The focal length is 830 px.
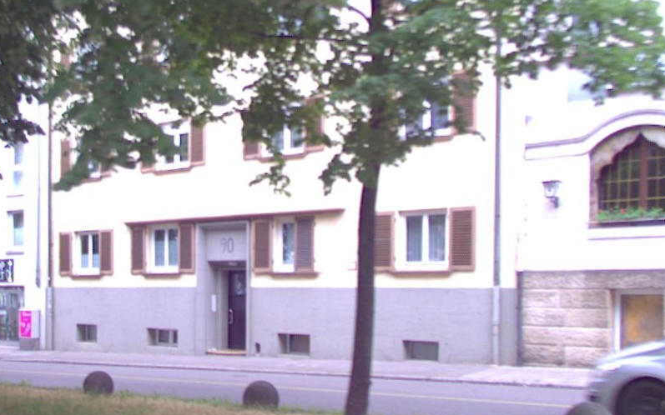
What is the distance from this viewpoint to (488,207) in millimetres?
19077

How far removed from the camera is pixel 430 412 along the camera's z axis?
1147 centimetres

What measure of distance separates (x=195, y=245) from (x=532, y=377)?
35.7 feet

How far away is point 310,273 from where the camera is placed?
69.8 ft

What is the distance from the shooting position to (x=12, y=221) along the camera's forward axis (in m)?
28.8

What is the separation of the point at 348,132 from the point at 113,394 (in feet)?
20.0

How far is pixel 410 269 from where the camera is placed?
20094 mm

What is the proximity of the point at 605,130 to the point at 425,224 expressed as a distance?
4300 millimetres

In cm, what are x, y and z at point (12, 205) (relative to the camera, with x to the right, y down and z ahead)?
(-1130, -14, 2839)

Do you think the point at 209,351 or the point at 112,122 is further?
the point at 209,351

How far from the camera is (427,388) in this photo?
1473cm

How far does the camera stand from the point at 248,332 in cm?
2230

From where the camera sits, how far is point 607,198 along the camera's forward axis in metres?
18.2

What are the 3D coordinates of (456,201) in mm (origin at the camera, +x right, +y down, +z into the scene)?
(2716, -92, 19474)

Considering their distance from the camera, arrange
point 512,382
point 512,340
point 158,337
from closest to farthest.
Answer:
1. point 512,382
2. point 512,340
3. point 158,337

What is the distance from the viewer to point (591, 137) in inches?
709

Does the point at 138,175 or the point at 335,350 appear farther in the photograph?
the point at 138,175

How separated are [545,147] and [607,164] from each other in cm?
124

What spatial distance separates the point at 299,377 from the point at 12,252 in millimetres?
15585

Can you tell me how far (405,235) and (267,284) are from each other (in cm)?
409

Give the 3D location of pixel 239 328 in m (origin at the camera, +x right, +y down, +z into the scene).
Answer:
(-2.66, 3.35, 23.52)

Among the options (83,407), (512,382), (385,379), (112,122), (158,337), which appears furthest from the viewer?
(158,337)

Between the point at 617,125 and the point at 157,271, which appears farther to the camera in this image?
the point at 157,271
